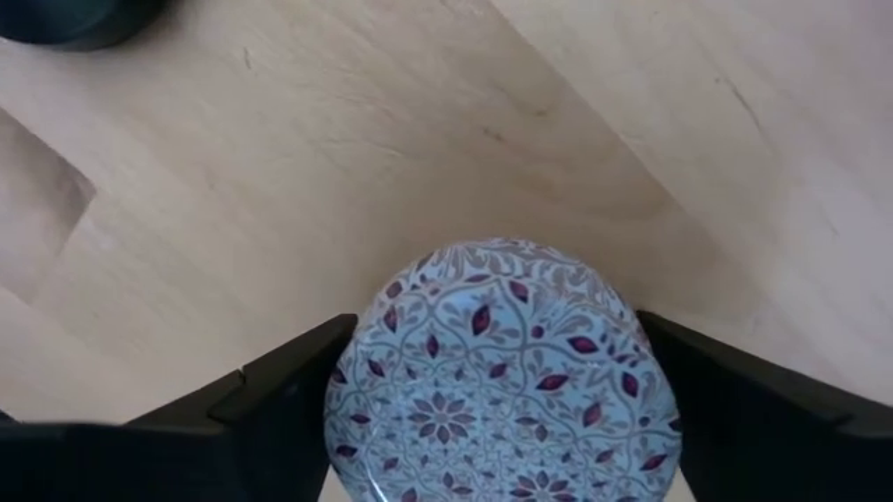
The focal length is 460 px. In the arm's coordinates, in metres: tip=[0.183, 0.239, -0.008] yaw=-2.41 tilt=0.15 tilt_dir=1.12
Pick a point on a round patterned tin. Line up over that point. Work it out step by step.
Round patterned tin: pixel (503, 377)
Where the gripper would land: (492, 331)
Offset right in the picture: about 0.004 m
Offset up in the picture: about 0.013 m (measured parallel to the ground, though from here the point appears below the landing spot)
Picture right, in the arm's axes = (cos(yaw), sin(yaw)) = (cos(-2.41), sin(-2.41)) = (-0.744, -0.668)
Picture up, in the arm's axes = (-sin(yaw), cos(yaw)) = (0.668, -0.744)
Move = offset right * picture right + offset up * picture up = 0.004 * (-0.744, -0.668) + 0.013 * (0.668, -0.744) = (0.006, -0.012) m
New position = tip + move = (0.183, 0.239) + (0.006, -0.012) = (0.189, 0.227) m
Length of the move = sqrt(0.006^2 + (-0.012)^2) = 0.013 m
Lined up already (within 0.02 m)? 0.013 < 0.02, so yes
